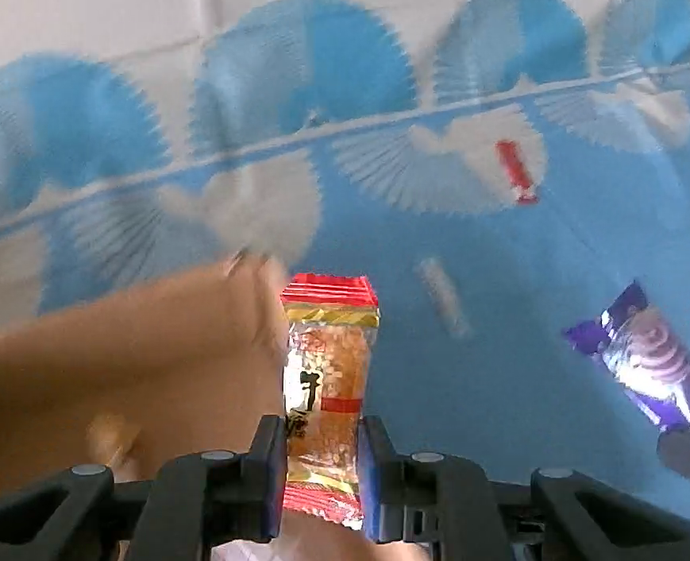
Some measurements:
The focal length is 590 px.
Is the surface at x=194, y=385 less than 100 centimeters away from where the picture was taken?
yes
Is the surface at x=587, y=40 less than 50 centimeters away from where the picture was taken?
no
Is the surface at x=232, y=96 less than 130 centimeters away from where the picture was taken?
yes
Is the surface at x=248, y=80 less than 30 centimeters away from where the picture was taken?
no
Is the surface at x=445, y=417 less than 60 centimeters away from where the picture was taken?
yes
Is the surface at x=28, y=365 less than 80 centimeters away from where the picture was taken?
yes
